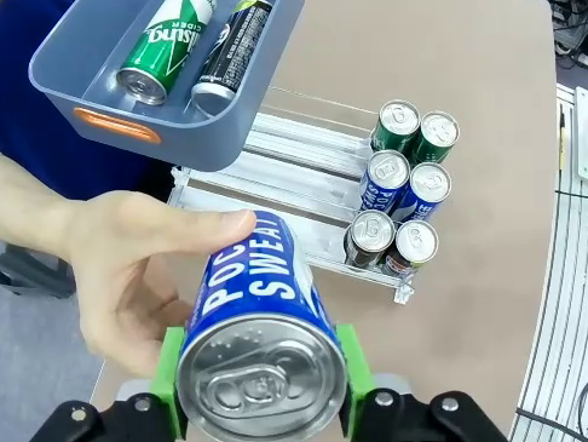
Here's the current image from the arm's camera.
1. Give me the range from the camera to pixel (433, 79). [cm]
About 71.7 centimetres from the camera.
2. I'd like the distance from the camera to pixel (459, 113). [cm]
69.5 centimetres.
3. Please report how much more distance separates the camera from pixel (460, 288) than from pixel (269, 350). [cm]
By about 49.2 centimetres.
